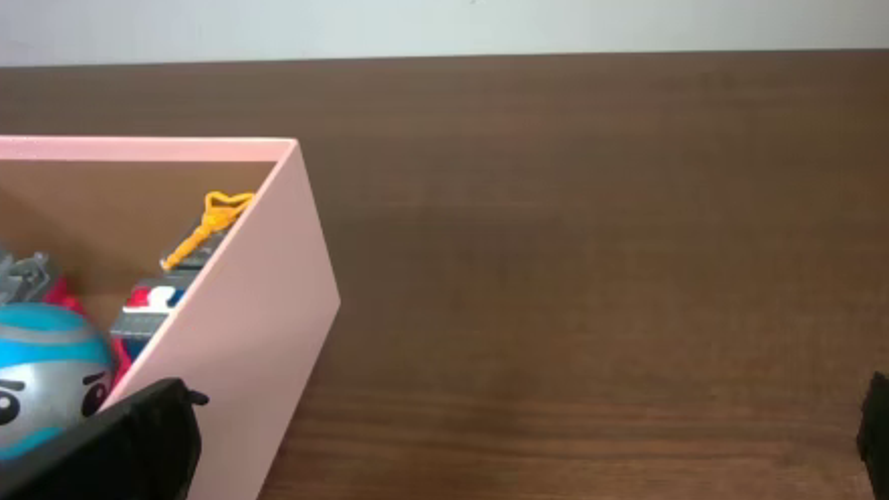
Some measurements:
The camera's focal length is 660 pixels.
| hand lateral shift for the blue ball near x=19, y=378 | left: 7 in |
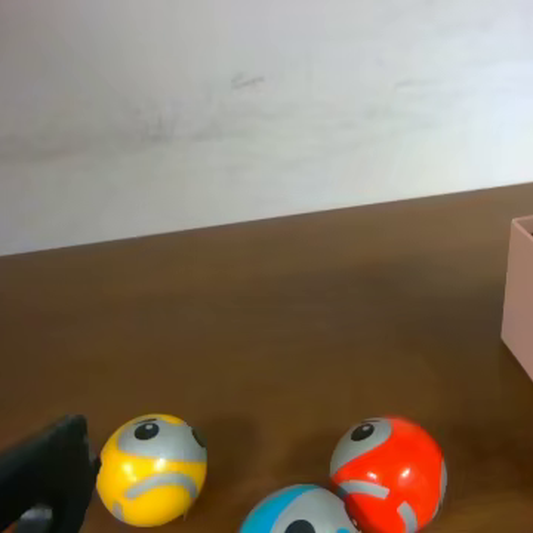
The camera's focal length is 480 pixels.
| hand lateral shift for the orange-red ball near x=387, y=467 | right: 1 in |
